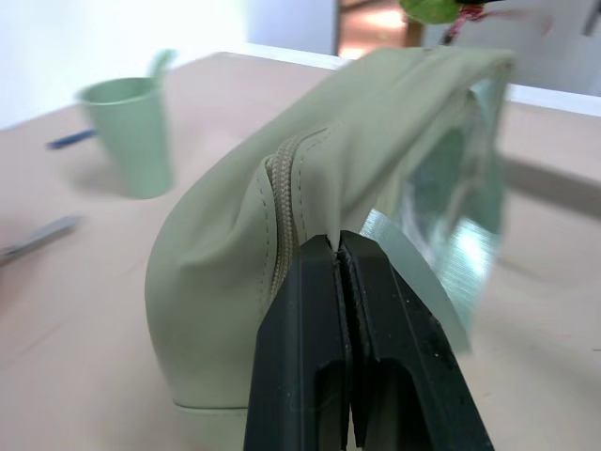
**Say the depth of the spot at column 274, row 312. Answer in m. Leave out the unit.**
0.065

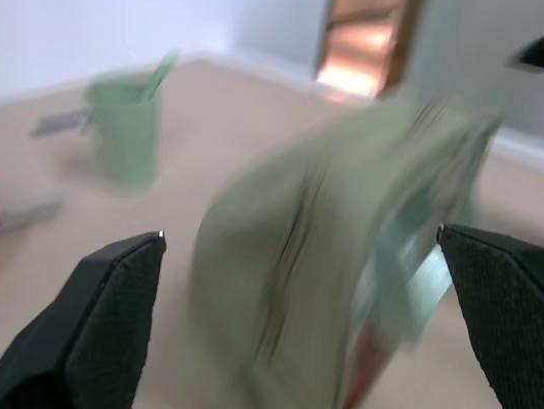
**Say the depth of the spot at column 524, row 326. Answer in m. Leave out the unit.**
0.070

